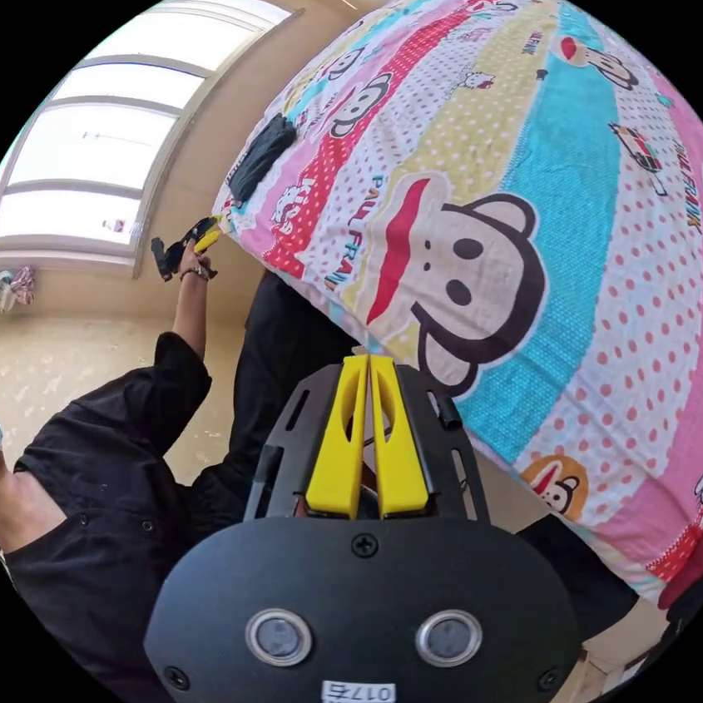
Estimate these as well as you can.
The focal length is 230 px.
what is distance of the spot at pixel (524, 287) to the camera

~15.0 centimetres

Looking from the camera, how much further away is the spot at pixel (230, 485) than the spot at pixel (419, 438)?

~25.2 centimetres

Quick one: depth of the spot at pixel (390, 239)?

~22.8 centimetres

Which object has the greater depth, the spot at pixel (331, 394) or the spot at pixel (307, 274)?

The spot at pixel (307, 274)

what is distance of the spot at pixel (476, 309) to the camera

~17.7 centimetres

